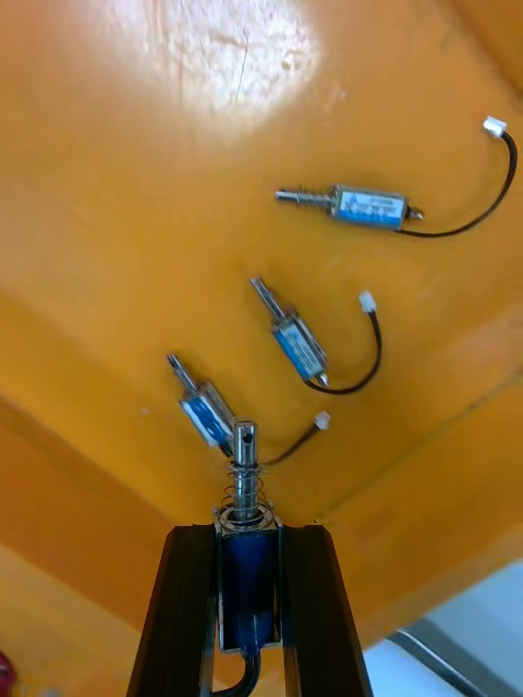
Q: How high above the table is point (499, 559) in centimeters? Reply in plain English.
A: Its height is 6.8 cm.
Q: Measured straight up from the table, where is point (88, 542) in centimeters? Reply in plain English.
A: Its height is 4.1 cm.
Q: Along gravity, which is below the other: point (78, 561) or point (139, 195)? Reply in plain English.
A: It's point (139, 195).
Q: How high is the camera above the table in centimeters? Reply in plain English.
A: It's 19.6 cm up.
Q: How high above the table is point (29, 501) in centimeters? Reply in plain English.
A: Its height is 4.0 cm.
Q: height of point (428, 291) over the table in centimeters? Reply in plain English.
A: Its height is 0.0 cm.
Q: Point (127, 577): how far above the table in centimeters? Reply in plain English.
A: Its height is 4.5 cm.
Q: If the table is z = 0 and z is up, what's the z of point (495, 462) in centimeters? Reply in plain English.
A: It's 3.6 cm up.
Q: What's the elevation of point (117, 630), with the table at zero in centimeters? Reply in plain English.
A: It's 6.5 cm up.
